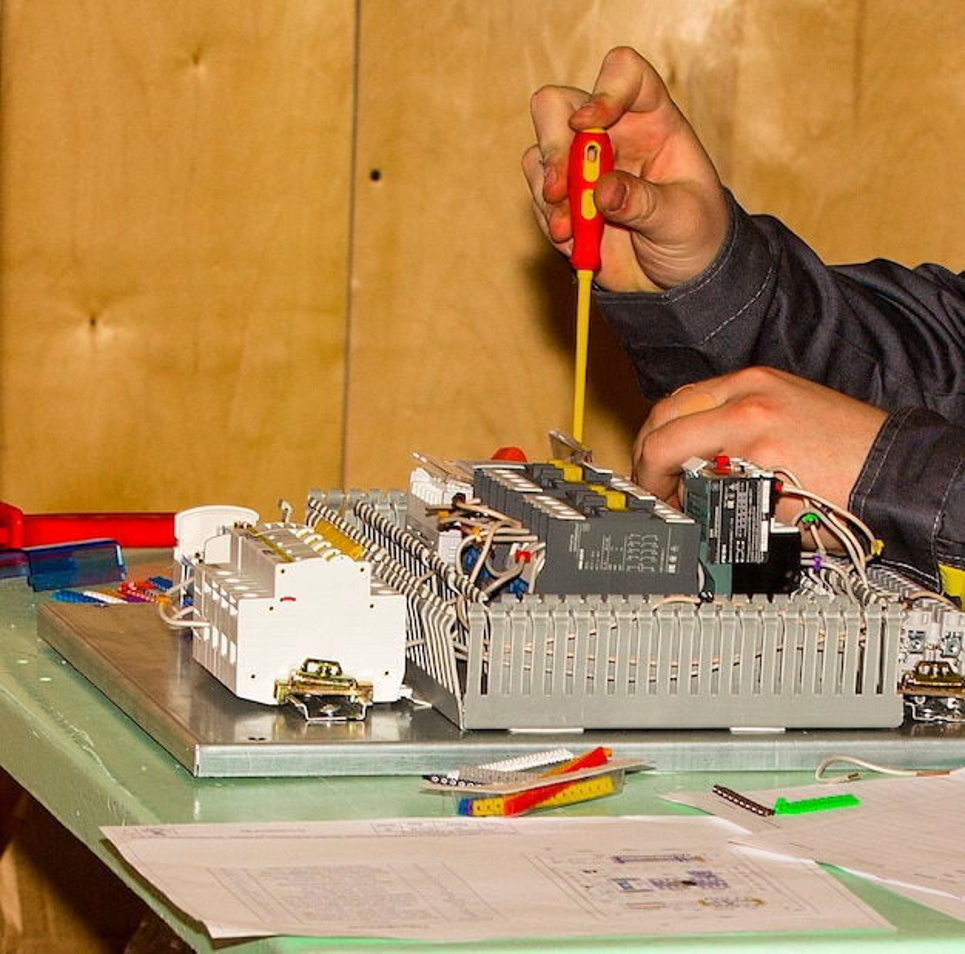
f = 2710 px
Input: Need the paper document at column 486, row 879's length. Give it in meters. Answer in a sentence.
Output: The object referred to as the paper document at column 486, row 879 is roughly 0.289 m long.
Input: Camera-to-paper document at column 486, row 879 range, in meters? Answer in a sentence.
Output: Seen from the camera, the paper document at column 486, row 879 lies at a depth of 1.028 m.
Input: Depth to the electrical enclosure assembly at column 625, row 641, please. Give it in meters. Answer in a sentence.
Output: Along the camera's viewing axis, the electrical enclosure assembly at column 625, row 641 is 1.151 m out.
